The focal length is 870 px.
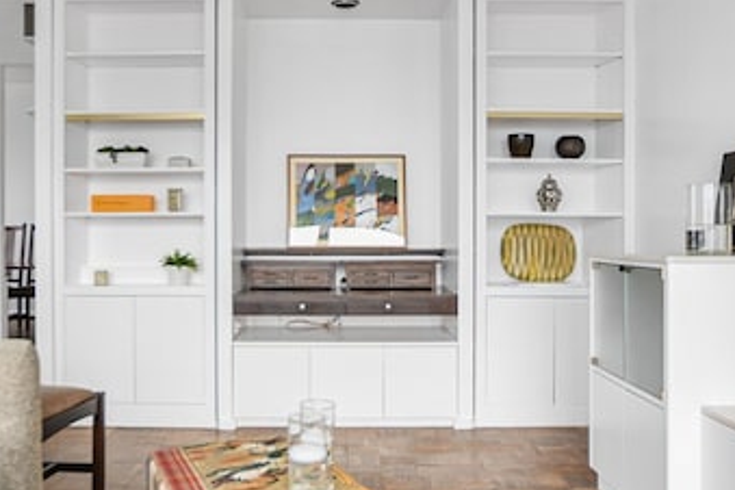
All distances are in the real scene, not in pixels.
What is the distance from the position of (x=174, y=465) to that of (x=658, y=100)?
310cm

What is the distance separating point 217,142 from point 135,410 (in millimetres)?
1568

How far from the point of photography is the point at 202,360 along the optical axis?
4922 mm

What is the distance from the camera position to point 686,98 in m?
4.02

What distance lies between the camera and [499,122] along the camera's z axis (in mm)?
5195

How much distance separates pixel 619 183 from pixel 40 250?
328 centimetres

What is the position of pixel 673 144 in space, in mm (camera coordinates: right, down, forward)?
(1516, -500, 4206)

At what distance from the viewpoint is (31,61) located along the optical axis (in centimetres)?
610

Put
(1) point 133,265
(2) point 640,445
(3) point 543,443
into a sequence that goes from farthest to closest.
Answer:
(1) point 133,265
(3) point 543,443
(2) point 640,445

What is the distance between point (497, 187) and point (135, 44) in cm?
235

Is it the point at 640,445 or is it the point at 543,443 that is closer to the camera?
the point at 640,445

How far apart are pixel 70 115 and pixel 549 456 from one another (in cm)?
317

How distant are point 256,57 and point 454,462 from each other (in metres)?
2.81

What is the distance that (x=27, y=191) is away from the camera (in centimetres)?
743

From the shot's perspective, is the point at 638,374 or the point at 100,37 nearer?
the point at 638,374

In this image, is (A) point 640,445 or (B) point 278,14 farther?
(B) point 278,14

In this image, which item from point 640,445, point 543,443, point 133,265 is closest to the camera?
point 640,445

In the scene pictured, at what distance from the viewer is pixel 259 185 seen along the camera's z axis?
5.48 meters

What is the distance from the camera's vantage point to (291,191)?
544 cm

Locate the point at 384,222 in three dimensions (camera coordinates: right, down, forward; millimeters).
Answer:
(113, -144, 5414)

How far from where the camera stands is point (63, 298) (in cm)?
494

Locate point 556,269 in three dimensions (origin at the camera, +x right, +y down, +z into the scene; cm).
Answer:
(114, 15, 516)

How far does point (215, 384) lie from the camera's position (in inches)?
194
